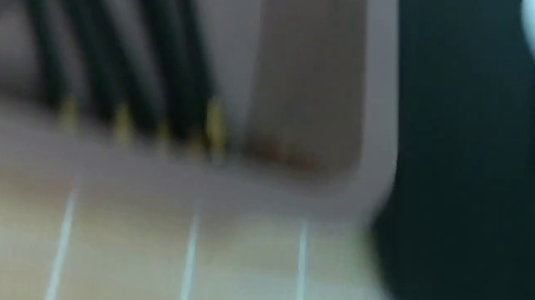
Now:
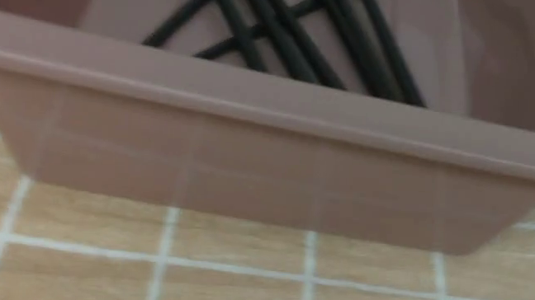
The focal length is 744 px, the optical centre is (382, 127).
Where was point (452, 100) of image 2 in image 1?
[243, 64]
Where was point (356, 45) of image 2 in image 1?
[152, 0]
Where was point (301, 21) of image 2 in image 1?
out of view
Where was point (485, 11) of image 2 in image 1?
out of view
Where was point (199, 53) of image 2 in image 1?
out of view
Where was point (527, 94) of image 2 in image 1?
[302, 78]
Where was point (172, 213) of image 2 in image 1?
out of view
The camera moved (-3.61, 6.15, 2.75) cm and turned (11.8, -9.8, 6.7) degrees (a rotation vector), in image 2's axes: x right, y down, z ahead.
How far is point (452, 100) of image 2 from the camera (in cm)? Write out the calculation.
In image 1: (243, 64)
Lens distortion: small
Corrected for the turn = (243, 64) rotated by (-11.8, 9.8, -6.7) degrees = (374, 227)
Shift in y = 227 - 100 = 127 px
Pixels from centre = 227 - 127 = 100 px
Depth = (focal length · move down - pixels from centre · move ahead) / shift = (744 · 6.15 - 100 · 2.75) / 127 = (4575.6 - 275) / 127 = 4300.6 / 127 = 33.9 cm
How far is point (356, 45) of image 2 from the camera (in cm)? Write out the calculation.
In image 1: (152, 0)
Lens distortion: small
Corrected for the turn = (152, 0) rotated by (-11.8, 9.8, -6.7) degrees = (284, 175)
Shift in y = 175 - 45 = 130 px
Pixels from centre = 175 - 127 = 48 px
Depth = (focal length · move down - pixels from centre · move ahead) / shift = (744 · 6.15 - 48 · 2.75) / 130 = (4575.6 - 132) / 130 = 4443.6 / 130 = 34.2 cm
